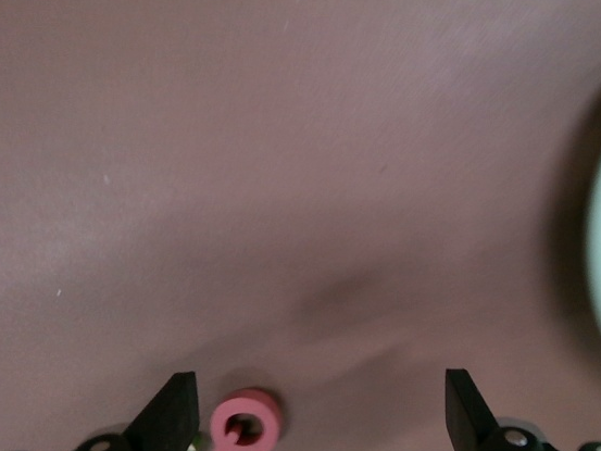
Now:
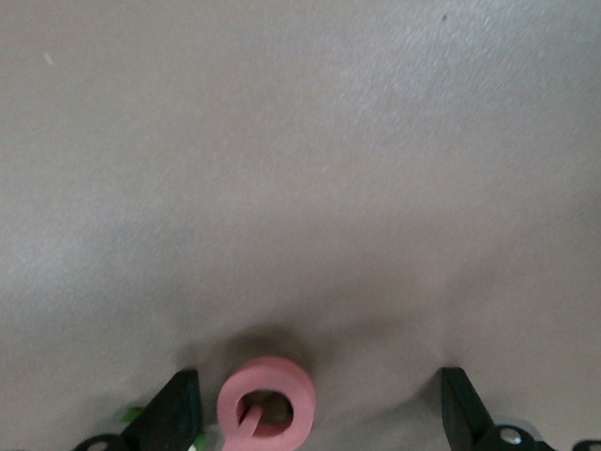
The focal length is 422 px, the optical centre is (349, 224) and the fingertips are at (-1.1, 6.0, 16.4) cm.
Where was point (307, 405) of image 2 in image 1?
[275, 425]
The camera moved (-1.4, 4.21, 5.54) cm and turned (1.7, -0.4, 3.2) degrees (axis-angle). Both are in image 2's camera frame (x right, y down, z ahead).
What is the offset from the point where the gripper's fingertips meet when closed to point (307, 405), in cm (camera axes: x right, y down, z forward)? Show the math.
Match in image 1: (275, 425)
Lens distortion: small
Corrected for the turn = (275, 425) rotated by (-1.7, 0.4, -3.2) degrees = (289, 444)
Parallax in y = 444 - 405 = 39 px
Pixels from centre = 444 - 224 = 220 px
Depth = (focal length * move down - pixels from centre * move ahead) / parallax = (422 * 4.21 - 220 * 5.54) / 39 = (1776.62 - 1218.8) / 39 = 557.82 / 39 = 14.3 cm
Right of the camera = (x - centre x) * depth / focal length = (307 - 349) * 14.3 / 422 = -1.4 cm
Down from the camera = (y - centre y) * depth / focal length = (405 - 224) * 14.3 / 422 = 6.1 cm
Offset = (right, down, depth) - fingertips = (-1.4, 6.1, 14.3) - (-1.1, 6.0, 16.4) = (-0.3, 0.1, -2.1) cm
Is that point where the fingertips would close? yes
